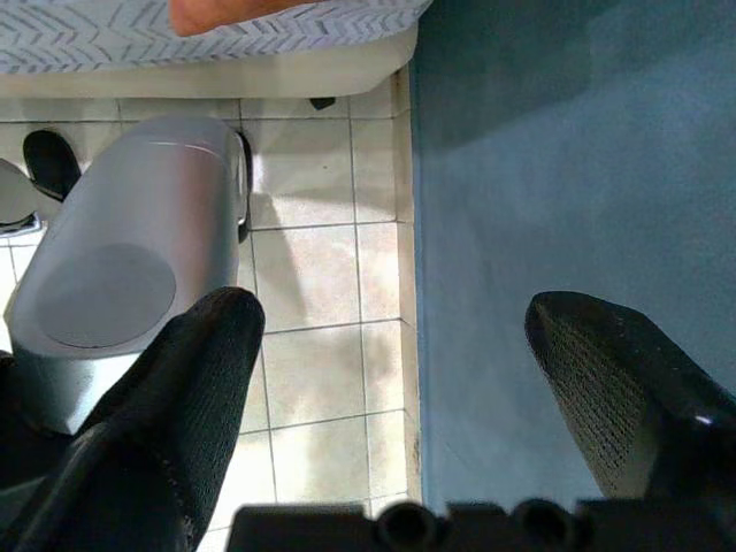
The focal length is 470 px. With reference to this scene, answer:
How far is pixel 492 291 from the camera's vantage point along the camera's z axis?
1.915 feet

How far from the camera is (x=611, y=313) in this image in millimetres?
83

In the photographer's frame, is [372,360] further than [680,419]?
Yes

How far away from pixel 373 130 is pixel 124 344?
0.68m

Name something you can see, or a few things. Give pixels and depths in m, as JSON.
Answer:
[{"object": "dark teal carpet", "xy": [552, 173], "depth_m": 0.446}, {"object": "beige tiled floor", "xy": [323, 277], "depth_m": 0.818}]

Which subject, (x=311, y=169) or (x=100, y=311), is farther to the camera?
(x=311, y=169)

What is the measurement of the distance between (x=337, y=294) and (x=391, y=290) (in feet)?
0.34

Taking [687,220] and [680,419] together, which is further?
[687,220]

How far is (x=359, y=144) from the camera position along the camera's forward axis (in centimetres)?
78.6

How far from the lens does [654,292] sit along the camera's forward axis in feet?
1.17

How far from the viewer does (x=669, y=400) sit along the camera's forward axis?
6.3 cm

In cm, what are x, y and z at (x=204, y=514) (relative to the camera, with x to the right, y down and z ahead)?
(-2.5, 3.7, 7.2)

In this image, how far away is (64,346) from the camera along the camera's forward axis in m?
0.17

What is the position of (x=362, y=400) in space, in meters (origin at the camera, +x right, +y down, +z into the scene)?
(-0.012, 0.244, 0.895)

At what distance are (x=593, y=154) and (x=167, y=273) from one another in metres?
0.36

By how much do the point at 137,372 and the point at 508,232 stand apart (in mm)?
506

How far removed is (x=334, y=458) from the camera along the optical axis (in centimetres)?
90.1

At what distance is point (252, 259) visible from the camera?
0.77 m
